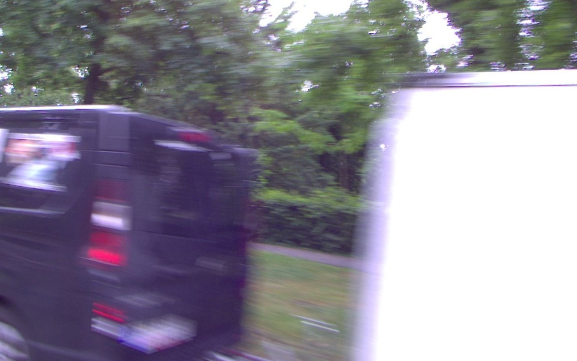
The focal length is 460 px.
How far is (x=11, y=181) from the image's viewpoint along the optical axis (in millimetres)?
2696

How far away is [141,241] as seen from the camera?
2.53m

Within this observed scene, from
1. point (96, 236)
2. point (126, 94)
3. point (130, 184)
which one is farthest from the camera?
point (126, 94)

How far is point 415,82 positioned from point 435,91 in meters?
0.09

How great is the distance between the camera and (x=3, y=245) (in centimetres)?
264

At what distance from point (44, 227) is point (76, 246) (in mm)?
253

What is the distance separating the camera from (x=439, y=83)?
6.28 ft

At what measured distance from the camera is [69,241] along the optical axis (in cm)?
240

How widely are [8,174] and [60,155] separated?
0.46 metres

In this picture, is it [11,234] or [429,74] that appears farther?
[11,234]

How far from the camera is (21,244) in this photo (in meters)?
2.56

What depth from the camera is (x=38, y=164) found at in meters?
2.60

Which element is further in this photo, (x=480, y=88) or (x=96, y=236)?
(x=96, y=236)

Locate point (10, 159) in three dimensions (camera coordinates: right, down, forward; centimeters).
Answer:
(-177, -13, 273)

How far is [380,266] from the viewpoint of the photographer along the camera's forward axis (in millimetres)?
1800

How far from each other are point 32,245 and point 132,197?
2.15ft

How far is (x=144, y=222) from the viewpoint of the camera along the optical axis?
251 centimetres

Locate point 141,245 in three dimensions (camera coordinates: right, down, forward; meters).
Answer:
(-0.86, 0.37, 2.58)

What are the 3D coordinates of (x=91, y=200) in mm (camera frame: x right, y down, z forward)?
(-1062, 100, 2350)

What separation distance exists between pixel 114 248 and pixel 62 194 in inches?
17.6

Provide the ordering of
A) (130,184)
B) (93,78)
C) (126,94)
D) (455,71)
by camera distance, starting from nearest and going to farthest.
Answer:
(455,71), (130,184), (93,78), (126,94)

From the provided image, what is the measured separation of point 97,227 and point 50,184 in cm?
46

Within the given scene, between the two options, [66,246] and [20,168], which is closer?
[66,246]
